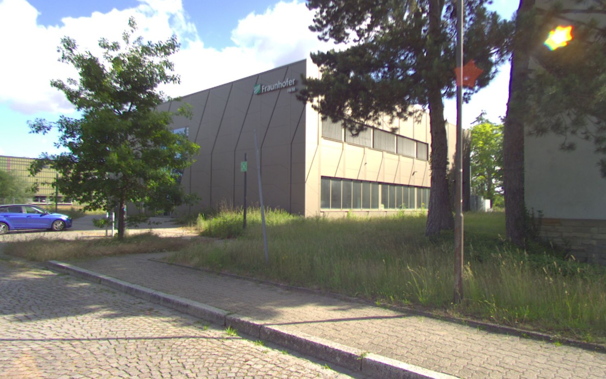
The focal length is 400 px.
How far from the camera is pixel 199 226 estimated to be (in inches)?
834

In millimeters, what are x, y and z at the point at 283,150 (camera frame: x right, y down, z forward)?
(-1208, -2407, 25343)

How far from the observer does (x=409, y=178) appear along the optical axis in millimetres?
34803

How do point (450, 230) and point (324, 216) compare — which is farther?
point (324, 216)

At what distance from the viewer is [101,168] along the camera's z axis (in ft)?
38.9

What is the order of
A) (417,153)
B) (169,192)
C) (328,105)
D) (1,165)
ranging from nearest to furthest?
(328,105) → (169,192) → (417,153) → (1,165)

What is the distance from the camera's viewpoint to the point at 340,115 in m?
13.0

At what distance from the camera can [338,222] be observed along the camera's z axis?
21.8 m

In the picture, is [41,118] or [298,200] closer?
[41,118]

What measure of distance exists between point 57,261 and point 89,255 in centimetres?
75

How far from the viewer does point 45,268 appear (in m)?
9.82

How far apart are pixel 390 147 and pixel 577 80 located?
2592 cm

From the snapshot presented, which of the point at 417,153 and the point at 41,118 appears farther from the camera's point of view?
the point at 417,153

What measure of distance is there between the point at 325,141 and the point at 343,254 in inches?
694

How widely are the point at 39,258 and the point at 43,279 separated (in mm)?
3128

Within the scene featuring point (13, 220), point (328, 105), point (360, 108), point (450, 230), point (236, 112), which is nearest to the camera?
point (360, 108)

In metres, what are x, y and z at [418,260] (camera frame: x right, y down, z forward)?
(2.39, 1.43, 8.30)

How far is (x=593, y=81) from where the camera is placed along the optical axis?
7206 mm

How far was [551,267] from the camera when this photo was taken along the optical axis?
25.0ft

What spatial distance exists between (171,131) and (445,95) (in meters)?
10.3

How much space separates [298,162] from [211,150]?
8838 mm

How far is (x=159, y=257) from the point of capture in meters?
10.4

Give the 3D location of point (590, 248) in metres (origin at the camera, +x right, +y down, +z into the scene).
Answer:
(10.65, 2.14, 14.89)
